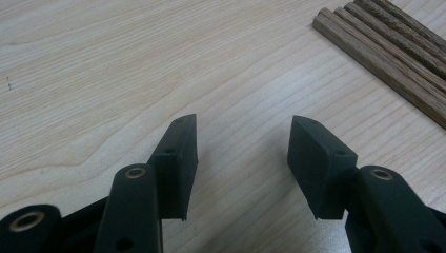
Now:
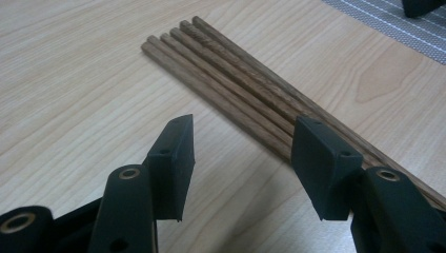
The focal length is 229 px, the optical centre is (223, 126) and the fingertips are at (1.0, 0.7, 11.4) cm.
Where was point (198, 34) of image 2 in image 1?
[381, 12]
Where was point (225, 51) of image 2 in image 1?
[420, 36]
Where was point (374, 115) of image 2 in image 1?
out of view
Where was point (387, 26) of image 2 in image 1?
out of view
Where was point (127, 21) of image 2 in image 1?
out of view
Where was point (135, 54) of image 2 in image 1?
[302, 26]
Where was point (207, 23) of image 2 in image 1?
[389, 1]
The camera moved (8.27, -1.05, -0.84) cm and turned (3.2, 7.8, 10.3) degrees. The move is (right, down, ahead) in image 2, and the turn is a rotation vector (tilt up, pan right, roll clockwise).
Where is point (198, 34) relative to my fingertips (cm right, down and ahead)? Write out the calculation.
Same point in image 1: (381, 12)
Lens distortion: small
With the camera's turn undone = (381, 12) rotated by (-3.2, -7.8, -10.3) degrees = (316, 14)
Parallax in x = 316 − 198 = 118 px
Pixels from centre = 316 − 223 = 93 px
Depth = (focal length × move right − pixels from centre × move ahead) ÷ parallax = (229 × 8.27 − 93 × (-0.84)) ÷ 118 = (1893.83 − (-78.12)) ÷ 118 = 1971.95 ÷ 118 = 16.7 cm
Right of the camera = (x − centre x) × depth ÷ focal length = (198 − 223) × 16.7 ÷ 229 = -1.8 cm
Down from the camera = (y − centre y) × depth ÷ focal length = (34 − 126) × 16.7 ÷ 229 = -6.7 cm
From the fingertips = (right, down, depth) − fingertips = (-1.8, -6.7, 16.7) − (1.0, 0.7, 11.4) = (-2.8, -7.4, 5.3) cm
Is that point where the fingertips would close? no
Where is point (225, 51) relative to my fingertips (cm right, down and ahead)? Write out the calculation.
Same point in image 1: (420, 36)
Lens distortion: small
With the camera's turn undone = (420, 36) rotated by (-3.2, -7.8, -10.3) degrees = (353, 31)
Parallax in x = 353 − 225 = 128 px
Pixels from centre = 353 − 223 = 130 px
Depth = (focal length × move right − pixels from centre × move ahead) ÷ parallax = (229 × 8.27 − 130 × (-0.84)) ÷ 128 = (1893.83 − (-109.2)) ÷ 128 = 2003.03 ÷ 128 = 15.6 cm
Right of the camera = (x − centre x) × depth ÷ focal length = (225 − 223) × 15.6 ÷ 229 = 0.1 cm
Down from the camera = (y − centre y) × depth ÷ focal length = (51 − 126) × 15.6 ÷ 229 = -5.1 cm
From the fingertips = (right, down, depth) − fingertips = (0.1, -5.1, 15.6) − (1.0, 0.7, 11.4) = (-0.9, -5.8, 4.2) cm
Is that point where the fingertips would close? no
